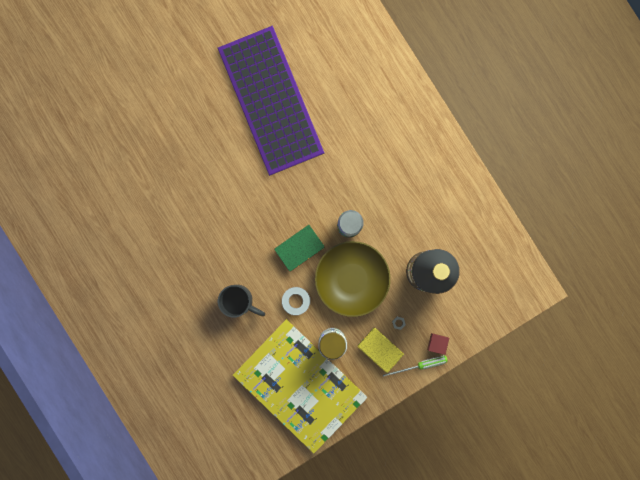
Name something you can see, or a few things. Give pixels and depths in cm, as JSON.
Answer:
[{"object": "block", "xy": [438, 344], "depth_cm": 234.1}, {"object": "bottle", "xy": [433, 271], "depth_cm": 207.4}]

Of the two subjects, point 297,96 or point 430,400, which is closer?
point 297,96

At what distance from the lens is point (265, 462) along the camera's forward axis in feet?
7.787

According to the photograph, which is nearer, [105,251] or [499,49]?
[105,251]

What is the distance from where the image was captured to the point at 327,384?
2.354 m

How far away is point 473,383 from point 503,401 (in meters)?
0.105

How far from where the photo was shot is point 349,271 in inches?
93.69

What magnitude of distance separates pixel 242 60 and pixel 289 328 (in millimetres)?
589

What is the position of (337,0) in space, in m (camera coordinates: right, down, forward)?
(0.038, -0.524, 2.400)

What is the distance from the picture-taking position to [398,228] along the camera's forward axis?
238.6 centimetres

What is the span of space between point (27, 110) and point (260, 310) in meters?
0.672

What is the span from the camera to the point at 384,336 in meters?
2.352

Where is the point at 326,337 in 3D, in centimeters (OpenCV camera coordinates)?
(1.3, 20.0, 225.0)

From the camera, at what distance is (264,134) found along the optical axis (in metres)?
2.376

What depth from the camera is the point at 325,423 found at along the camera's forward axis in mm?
2352

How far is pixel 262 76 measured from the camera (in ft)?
7.806

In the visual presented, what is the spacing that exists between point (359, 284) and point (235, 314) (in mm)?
277
